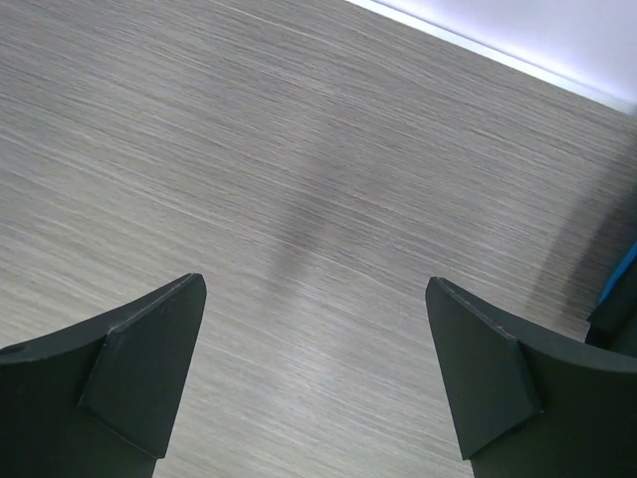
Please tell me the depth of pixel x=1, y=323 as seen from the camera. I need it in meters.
roughly 0.313 m

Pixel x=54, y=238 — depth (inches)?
roughly 12.4 in

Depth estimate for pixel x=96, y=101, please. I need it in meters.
roughly 0.318 m

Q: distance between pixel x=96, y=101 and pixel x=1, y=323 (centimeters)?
roughly 19.7 cm

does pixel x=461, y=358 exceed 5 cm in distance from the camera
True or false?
true

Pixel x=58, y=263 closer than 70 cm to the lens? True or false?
true

